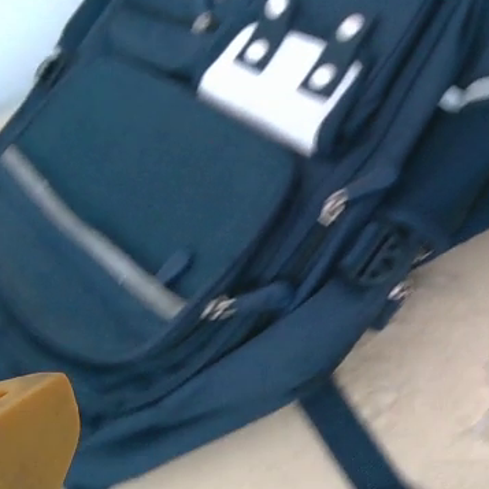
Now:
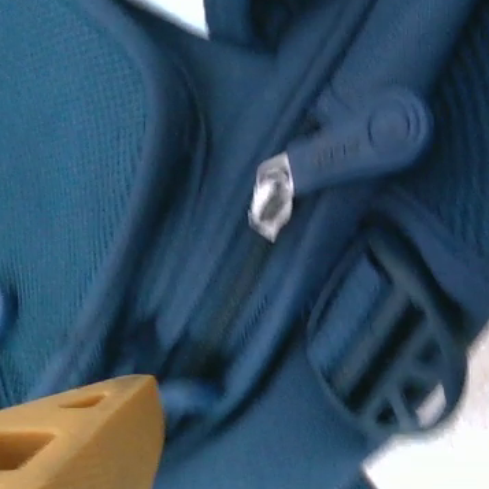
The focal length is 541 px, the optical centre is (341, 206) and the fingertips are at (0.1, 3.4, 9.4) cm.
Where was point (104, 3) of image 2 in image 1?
[265, 144]
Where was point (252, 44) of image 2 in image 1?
[330, 158]
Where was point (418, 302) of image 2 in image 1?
[390, 229]
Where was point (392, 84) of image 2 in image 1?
[386, 164]
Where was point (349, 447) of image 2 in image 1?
[356, 299]
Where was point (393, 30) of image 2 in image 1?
[387, 150]
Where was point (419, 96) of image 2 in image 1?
[396, 167]
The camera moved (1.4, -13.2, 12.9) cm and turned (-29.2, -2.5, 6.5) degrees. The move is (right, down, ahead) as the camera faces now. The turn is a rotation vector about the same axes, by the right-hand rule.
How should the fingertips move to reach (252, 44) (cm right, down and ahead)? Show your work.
Match in image 1: (330, 158)
Lens distortion: small
With the camera's turn undone = (330, 158) rotated by (29.2, 2.5, -6.5) degrees = (330, -161)
Parallax in y = -161 − 44 = -205 px
Pixels from centre = -161 − 206 = -367 px
Depth = (focal length × move down − pixels from centre × move ahead) ÷ parallax = (541 × (-13.2) − (-367) × 12.9) ÷ (-205) = (-7141.2 − (-4734.3)) ÷ (-205) = -2406.9 ÷ (-205) = 11.7 cm
Right of the camera = (x − centre x) × depth ÷ focal length = (252 − 341) × 11.7 ÷ 541 = -1.9 cm
Down from the camera = (y − centre y) × depth ÷ focal length = (44 − 206) × 11.7 ÷ 541 = -3.5 cm
From the fingertips = (right, down, depth) − fingertips = (-1.9, -3.5, 11.7) − (0.1, 3.4, 9.4) = (-2.0, -6.9, 2.3) cm
Between the fingers? no
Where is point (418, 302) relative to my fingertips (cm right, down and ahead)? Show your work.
Match in image 1: (390, 229)
Lens distortion: small
With the camera's turn undone = (390, 229) rotated by (29.2, 2.5, -6.5) degrees = (407, -75)
Parallax in y = -75 − 302 = -377 px
Pixels from centre = -75 − 206 = -281 px
Depth = (focal length × move down − pixels from centre × move ahead) ÷ parallax = (541 × (-13.2) − (-281) × 12.9) ÷ (-377) = (-7141.2 − (-3624.9)) ÷ (-377) = -3516.3 ÷ (-377) = 9.3 cm
Right of the camera = (x − centre x) × depth ÷ focal length = (418 − 341) × 9.3 ÷ 541 = 1.3 cm
Down from the camera = (y − centre y) × depth ÷ focal length = (302 − 206) × 9.3 ÷ 541 = 1.7 cm
From the fingertips = (right, down, depth) − fingertips = (1.3, 1.7, 9.3) − (0.1, 3.4, 9.4) = (1.2, -1.7, -0.1) cm
Between the fingers? maybe
